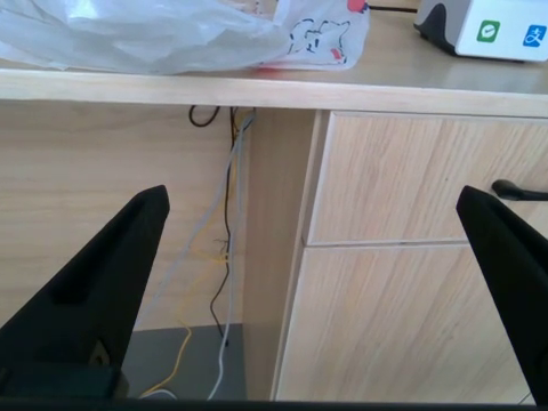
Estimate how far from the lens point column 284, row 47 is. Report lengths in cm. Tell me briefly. The distance from the camera to point column 284, row 47 is 21.6 centimeters.
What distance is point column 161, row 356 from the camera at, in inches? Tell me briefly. Point column 161, row 356 has a depth from the camera of 40.4 inches.
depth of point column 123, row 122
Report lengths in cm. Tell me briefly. Seen from the camera, point column 123, row 122 lies at a depth of 73.3 centimeters.
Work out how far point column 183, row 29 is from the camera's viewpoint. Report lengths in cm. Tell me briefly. Point column 183, row 29 sits 18.3 centimeters from the camera.
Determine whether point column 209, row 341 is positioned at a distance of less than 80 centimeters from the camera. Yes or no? No.
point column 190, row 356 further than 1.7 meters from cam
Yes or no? No.
